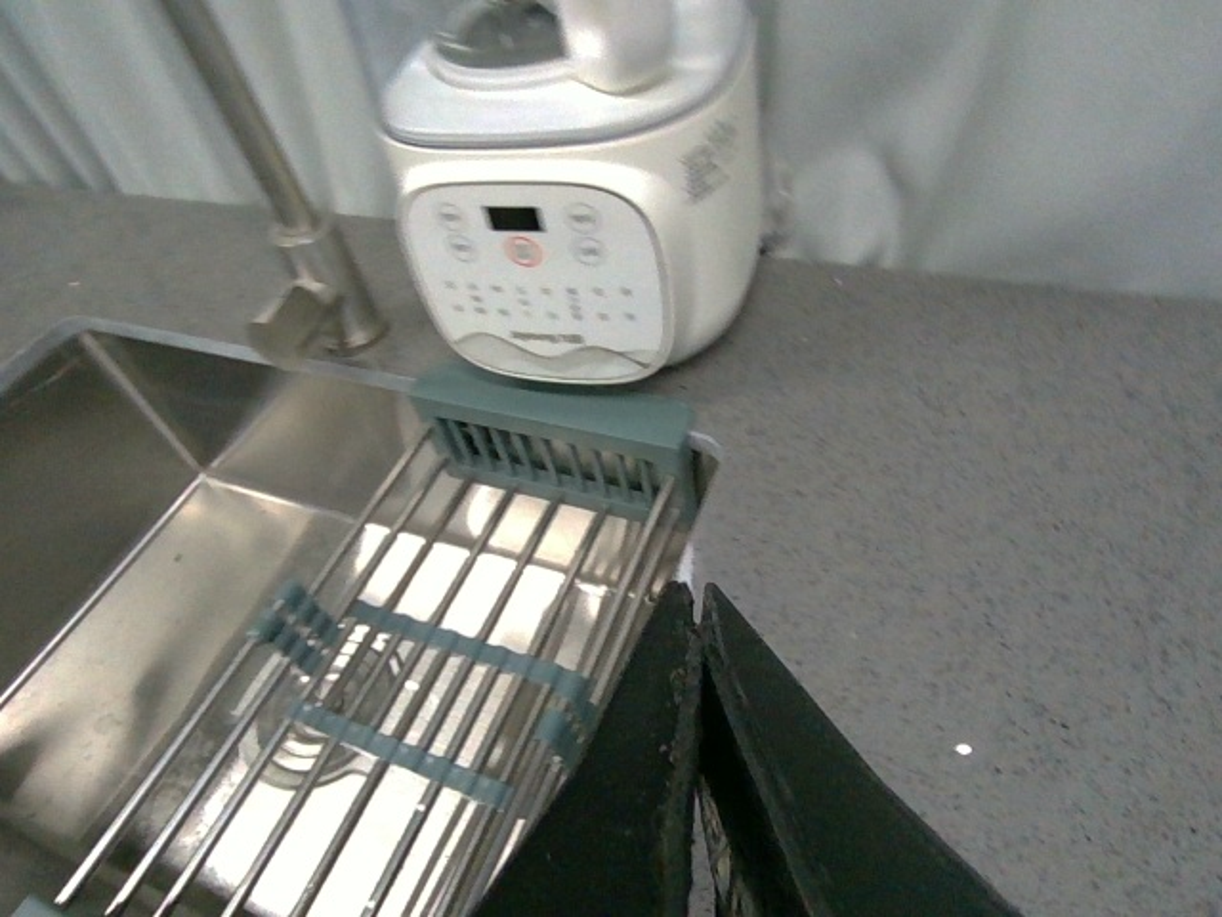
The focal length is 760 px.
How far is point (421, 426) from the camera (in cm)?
52.8
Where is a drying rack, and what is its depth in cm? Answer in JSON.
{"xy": [478, 631], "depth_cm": 47.1}
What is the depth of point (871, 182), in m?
0.525
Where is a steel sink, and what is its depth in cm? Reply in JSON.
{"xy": [117, 497], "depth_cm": 69.5}
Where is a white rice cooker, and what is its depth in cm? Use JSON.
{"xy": [566, 211], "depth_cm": 36.9}
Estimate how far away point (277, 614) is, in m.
0.423
